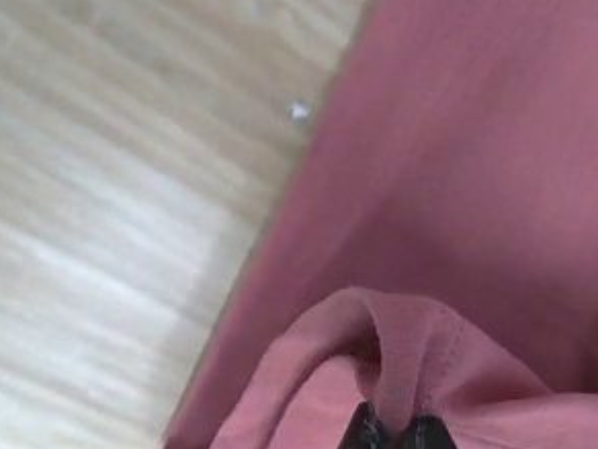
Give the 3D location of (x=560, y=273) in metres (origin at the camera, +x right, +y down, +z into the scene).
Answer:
(0.067, 0.012, 0.200)

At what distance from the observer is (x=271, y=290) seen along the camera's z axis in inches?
7.68

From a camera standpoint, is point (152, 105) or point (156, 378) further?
point (156, 378)

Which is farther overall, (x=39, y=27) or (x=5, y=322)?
(x=5, y=322)

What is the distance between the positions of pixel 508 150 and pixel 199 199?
0.072 metres

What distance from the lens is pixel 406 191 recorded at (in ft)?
0.623

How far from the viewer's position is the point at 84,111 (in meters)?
0.177

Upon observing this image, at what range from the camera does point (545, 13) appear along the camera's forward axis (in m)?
0.175

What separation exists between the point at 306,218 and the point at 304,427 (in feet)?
0.163

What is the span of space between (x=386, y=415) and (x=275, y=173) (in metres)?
0.069

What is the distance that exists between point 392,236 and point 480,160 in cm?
2.7

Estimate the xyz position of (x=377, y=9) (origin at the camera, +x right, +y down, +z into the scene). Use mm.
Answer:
(17, -44, 173)

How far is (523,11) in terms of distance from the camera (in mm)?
174

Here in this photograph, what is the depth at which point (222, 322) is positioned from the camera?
0.651 ft

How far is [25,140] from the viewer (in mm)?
178

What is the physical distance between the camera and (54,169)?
0.593ft

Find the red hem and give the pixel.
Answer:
(396, 343)
